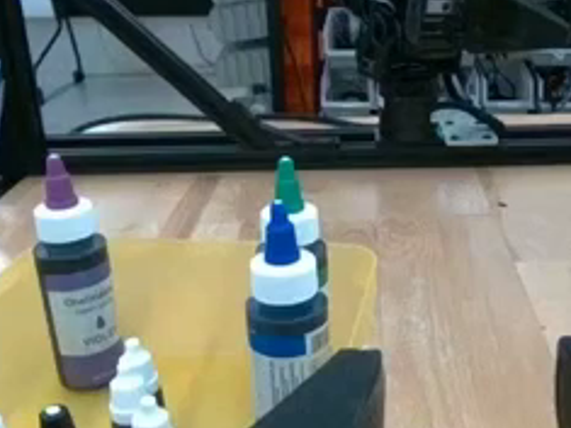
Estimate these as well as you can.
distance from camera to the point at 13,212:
0.682 m.
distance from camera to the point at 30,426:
0.393 m.
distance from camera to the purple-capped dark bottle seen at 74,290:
0.396 m.
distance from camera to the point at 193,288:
0.430 m.
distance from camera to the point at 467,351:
0.427 m.
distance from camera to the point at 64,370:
0.414 m.
